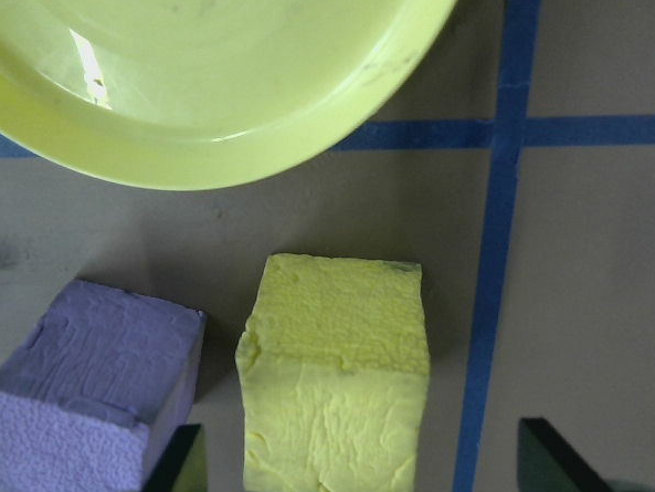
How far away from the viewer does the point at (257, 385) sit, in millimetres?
Its depth is about 155 mm.
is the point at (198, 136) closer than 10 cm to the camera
Nope
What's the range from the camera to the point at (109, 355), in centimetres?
It's about 18.5 cm away.
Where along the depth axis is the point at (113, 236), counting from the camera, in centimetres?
About 20.3 cm from the camera.
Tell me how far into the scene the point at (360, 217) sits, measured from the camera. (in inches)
Depth: 7.5 in.
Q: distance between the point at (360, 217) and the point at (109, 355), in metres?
Looks like 0.105 m.
